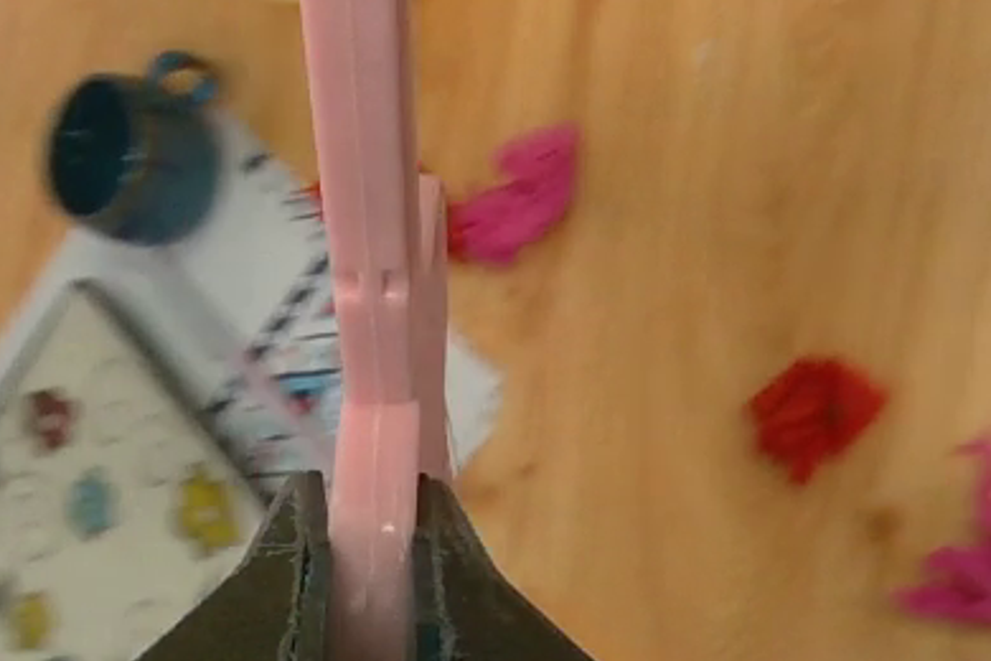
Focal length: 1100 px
Q1. Is the measured width of the dark blue cup above 4 cm?
A1. yep

Q2. For the dark blue cup to end up horizontally centred in the image, which way sideways does it need to move?
A2. right

